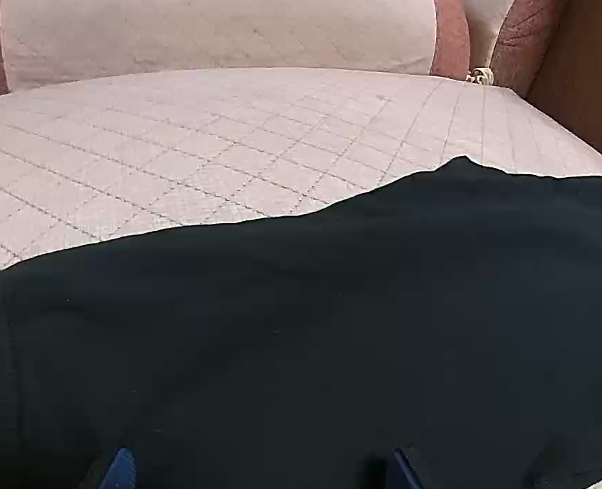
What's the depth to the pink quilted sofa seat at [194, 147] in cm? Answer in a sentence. The estimated depth of the pink quilted sofa seat at [194, 147] from the camera is 28.4cm.
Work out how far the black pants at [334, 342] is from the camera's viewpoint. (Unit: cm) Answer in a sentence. From where the picture was taken, the black pants at [334, 342] is about 14.4cm away.
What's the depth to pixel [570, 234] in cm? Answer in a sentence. Pixel [570, 234] appears at a camera distance of 21.7cm.
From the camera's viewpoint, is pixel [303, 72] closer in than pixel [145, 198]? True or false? False.
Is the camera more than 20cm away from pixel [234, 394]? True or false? False.
